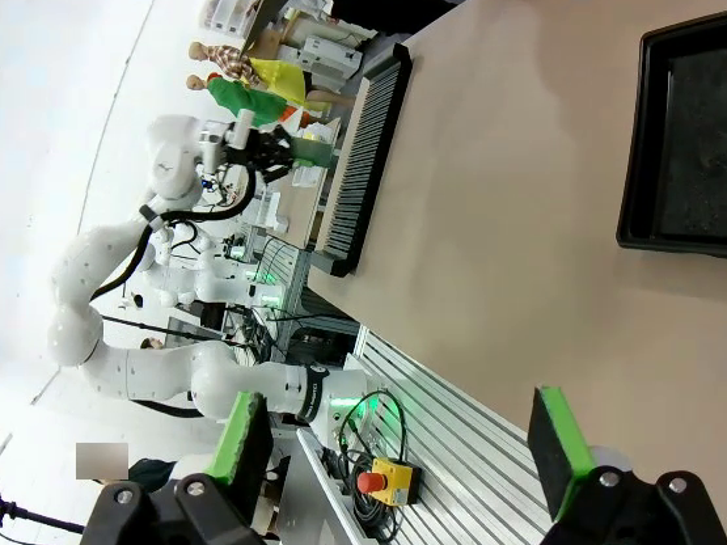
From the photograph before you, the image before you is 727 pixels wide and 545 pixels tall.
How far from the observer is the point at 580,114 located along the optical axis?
42.3cm

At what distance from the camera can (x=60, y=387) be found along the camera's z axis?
4.40m

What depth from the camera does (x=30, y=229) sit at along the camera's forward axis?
4.35m

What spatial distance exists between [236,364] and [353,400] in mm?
270

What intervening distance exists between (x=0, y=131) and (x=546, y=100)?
5.64 meters

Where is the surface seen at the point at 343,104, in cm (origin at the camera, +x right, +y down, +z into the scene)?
(-20.1, -164.1, 439.9)

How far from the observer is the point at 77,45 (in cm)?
406.3

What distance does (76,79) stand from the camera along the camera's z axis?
164.08 inches

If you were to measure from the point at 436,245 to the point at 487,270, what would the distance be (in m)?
0.13

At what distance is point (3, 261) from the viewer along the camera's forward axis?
14.036 feet

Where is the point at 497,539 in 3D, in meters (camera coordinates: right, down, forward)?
(0.188, 0.384, 0.583)

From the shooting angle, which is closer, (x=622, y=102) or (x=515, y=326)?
(x=622, y=102)

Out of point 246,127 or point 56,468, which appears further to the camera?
point 56,468

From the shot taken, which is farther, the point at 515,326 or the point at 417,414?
the point at 417,414

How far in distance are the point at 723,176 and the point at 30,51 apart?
5838 millimetres

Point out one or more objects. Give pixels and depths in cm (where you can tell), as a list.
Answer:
- tray (710, 138): 26.8 cm
- PCB (315, 150)

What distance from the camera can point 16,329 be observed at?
4.48m

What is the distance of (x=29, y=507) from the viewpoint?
244.1 cm
